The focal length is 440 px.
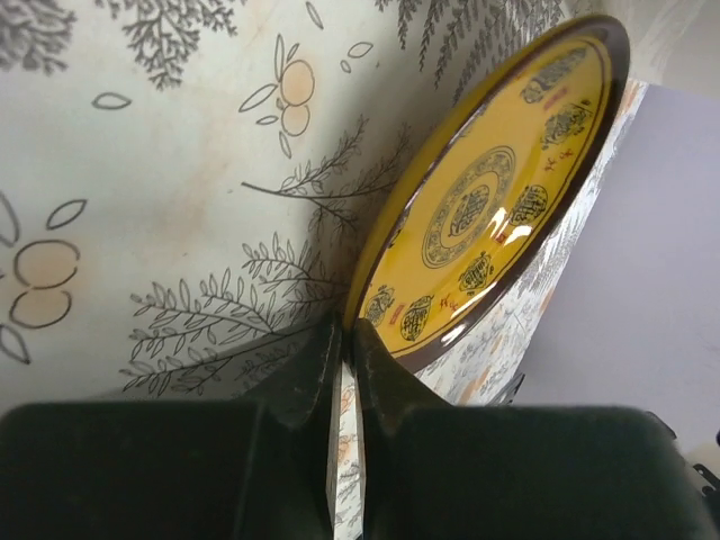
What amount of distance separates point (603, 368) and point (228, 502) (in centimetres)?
65.0

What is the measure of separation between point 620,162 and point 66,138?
0.599 m

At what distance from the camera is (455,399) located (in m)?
0.367

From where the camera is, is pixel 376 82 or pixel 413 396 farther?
pixel 376 82

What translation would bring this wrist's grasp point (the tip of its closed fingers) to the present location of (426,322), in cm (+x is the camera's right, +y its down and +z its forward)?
(3.7, 0.5, 6.0)

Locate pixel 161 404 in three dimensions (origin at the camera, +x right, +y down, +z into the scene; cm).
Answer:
(-1.5, 1.0, 3.4)

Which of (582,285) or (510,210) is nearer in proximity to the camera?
(510,210)

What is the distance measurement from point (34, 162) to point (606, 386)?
2.178 feet

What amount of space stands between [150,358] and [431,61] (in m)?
0.115

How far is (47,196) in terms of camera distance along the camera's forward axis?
6.8 centimetres

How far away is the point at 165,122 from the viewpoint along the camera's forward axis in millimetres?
78

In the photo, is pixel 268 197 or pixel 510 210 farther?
pixel 510 210

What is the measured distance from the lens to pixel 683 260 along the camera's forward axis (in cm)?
50.7

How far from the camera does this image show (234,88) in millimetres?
86

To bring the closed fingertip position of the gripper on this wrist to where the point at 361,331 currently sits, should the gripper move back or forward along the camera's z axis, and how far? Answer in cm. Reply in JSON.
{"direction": "back", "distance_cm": 2.4}

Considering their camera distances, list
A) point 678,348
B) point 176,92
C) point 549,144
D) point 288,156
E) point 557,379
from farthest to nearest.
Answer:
point 557,379
point 678,348
point 549,144
point 288,156
point 176,92

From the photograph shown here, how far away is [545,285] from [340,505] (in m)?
0.349

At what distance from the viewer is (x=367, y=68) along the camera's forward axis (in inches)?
4.46

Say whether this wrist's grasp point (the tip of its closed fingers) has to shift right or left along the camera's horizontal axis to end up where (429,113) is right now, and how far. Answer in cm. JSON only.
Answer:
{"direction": "right", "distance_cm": 2.7}

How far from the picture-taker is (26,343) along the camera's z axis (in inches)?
2.95

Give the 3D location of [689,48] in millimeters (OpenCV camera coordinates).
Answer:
(143, -95, 185)

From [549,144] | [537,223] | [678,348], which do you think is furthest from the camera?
[678,348]

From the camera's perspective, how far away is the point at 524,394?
0.644 meters

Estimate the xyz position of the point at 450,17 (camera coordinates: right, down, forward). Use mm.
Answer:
(30, -78, 132)

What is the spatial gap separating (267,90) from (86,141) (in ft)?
0.124

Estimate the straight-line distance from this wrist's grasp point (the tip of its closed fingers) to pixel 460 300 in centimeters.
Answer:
9.0

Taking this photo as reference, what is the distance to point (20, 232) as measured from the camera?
0.221ft
